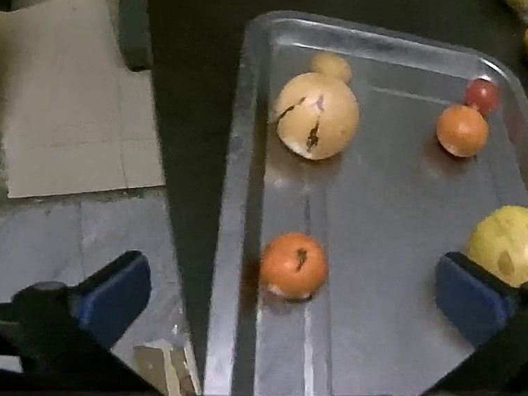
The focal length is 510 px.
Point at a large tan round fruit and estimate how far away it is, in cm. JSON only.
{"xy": [316, 115], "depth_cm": 26.4}
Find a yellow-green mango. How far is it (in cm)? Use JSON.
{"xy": [524, 250], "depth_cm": 20.9}
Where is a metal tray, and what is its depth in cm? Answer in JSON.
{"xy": [233, 181], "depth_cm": 24.3}
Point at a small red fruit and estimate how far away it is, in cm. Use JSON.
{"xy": [482, 93], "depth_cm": 33.4}
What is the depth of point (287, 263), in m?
0.211
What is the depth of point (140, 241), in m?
1.037
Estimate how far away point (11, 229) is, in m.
0.977
